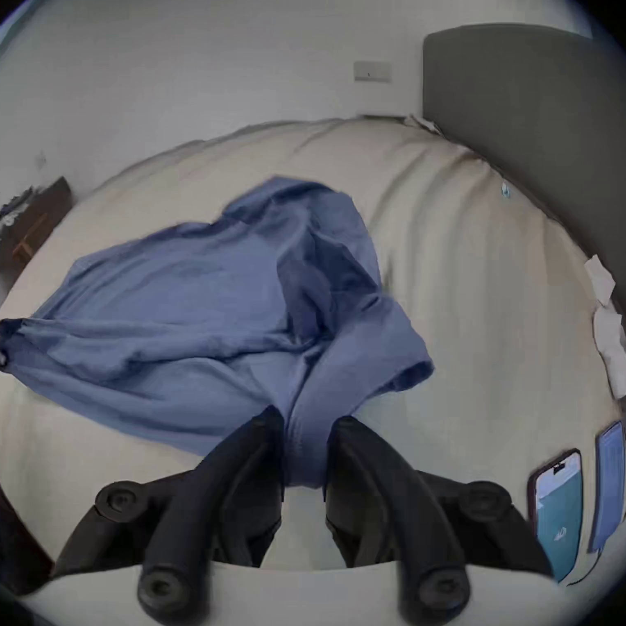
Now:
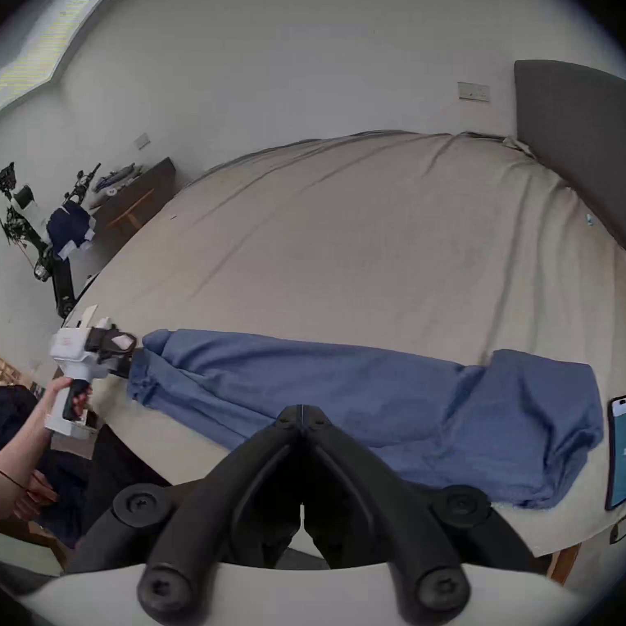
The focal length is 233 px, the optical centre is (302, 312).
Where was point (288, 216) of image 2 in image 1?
[117, 240]
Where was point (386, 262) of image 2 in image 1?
[168, 294]
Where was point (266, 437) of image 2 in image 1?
on the gripper
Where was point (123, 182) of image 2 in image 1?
[19, 209]
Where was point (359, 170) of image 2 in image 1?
[211, 169]
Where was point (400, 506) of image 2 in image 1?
on the gripper
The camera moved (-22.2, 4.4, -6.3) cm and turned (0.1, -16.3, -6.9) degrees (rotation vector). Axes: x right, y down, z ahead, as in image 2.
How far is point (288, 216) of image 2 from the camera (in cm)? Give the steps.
Match in image 1: (117, 240)
Lens distortion: too large to triangulate
Depth ~ 54.7 cm
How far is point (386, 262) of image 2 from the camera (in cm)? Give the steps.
Match in image 1: (168, 294)
Lens distortion: too large to triangulate
Depth ~ 36.1 cm
